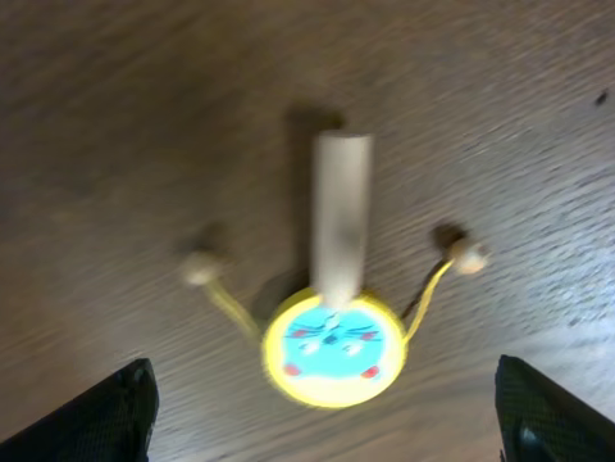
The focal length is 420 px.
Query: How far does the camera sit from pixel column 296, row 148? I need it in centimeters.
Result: 13.8cm
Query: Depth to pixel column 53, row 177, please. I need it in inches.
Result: 5.8in
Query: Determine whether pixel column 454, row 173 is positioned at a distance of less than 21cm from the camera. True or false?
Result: true
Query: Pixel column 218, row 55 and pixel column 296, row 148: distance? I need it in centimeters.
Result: 3.8cm
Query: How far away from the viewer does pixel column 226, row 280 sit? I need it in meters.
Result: 0.155m
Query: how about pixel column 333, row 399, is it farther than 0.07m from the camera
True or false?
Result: true
